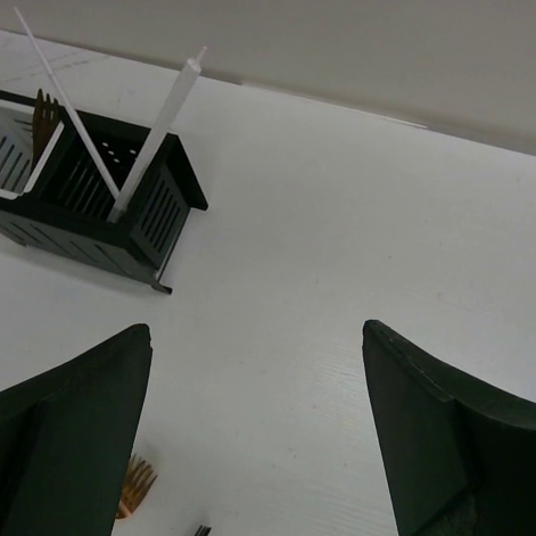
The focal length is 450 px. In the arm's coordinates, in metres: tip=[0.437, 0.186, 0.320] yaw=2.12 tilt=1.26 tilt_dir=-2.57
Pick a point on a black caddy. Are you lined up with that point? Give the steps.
Black caddy: at (162, 215)
Spot straight below the gripper: (286, 413)
Error right in the image ≈ -0.107 m
Error up in the image ≈ 0.166 m
Image right, in the arm's axes = (cos(yaw), sin(yaw)) = (cos(2.12), sin(2.12)) = (-0.522, 0.853)
Image up, in the arm's axes = (-sin(yaw), cos(yaw)) = (-0.853, -0.522)
Move = error right × image right + error up × image up = -0.107 × (-0.522, 0.853) + 0.166 × (-0.853, -0.522) = (-0.086, -0.178) m
New position = tip + move = (0.437, 0.186) + (-0.086, -0.178) = (0.351, 0.008) m
Distance to move = √((-0.086)² + (-0.178)²) = 0.198 m
Lined up (within 0.02 m)? 0.198 ≥ 0.02, so no
